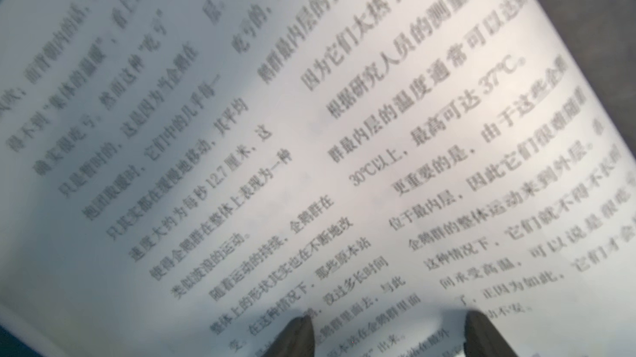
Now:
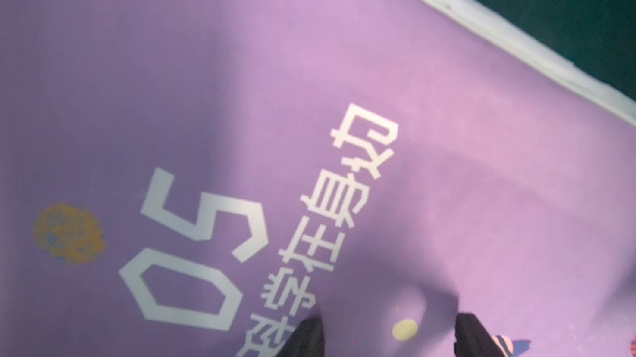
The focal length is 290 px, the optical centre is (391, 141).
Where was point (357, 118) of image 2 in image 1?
out of view
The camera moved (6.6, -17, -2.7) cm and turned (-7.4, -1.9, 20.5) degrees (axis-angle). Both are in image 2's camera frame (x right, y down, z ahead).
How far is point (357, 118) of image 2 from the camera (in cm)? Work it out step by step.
Match in image 1: out of view, so can't triangulate
Estimated depth ≈ 7.3 cm
